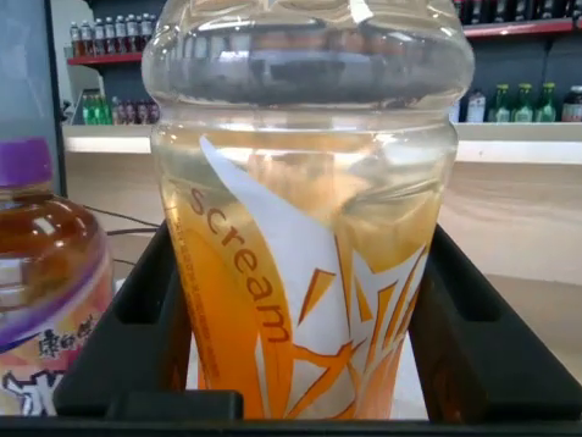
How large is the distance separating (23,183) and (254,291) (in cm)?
12.5

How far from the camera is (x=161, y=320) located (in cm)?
8.0

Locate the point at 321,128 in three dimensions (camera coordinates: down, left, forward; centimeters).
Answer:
(-1.6, -0.5, 7.0)

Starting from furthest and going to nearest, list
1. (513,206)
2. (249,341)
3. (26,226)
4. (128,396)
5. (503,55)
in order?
(503,55), (513,206), (26,226), (249,341), (128,396)

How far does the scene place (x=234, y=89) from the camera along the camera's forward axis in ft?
0.231

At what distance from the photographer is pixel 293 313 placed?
0.262 feet

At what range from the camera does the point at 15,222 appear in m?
0.149

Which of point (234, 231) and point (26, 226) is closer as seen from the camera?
point (234, 231)

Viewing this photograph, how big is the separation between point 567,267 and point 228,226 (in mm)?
519

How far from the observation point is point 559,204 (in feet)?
1.483

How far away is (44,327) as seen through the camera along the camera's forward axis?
14.8 cm

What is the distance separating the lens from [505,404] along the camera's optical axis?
2.56 inches

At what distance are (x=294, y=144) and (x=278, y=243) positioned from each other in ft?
0.060

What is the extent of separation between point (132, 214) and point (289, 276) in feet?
1.974

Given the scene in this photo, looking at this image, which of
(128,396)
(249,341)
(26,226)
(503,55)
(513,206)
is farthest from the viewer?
(503,55)

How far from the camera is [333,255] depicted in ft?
0.250

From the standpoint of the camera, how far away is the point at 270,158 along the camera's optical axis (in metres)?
0.070

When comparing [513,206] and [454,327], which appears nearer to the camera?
[454,327]

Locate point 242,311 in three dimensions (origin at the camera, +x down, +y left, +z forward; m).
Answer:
(0.019, 0.010, 0.082)

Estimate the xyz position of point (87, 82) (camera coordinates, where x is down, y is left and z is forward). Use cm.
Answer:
(-72.9, 108.9, 205.9)

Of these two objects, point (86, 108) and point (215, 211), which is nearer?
point (215, 211)

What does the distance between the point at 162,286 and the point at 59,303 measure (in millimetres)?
85
